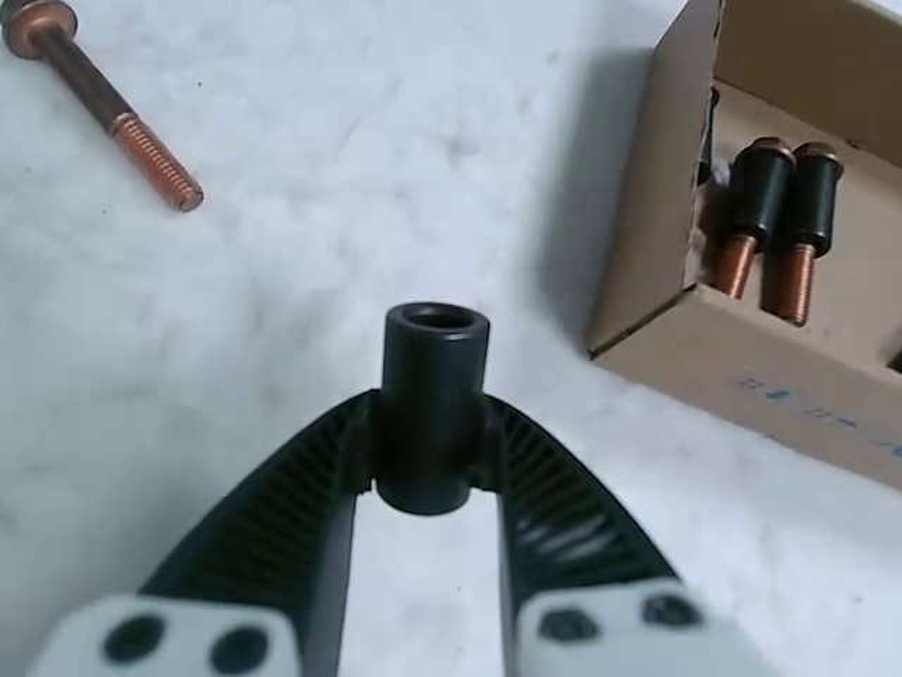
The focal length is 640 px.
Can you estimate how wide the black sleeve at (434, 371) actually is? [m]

Approximately 0.019 m.

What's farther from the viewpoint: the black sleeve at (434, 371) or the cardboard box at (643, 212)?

The cardboard box is further.

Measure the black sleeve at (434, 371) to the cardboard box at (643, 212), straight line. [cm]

~11.0 cm

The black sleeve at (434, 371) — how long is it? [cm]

Best guess, 4.1 cm.

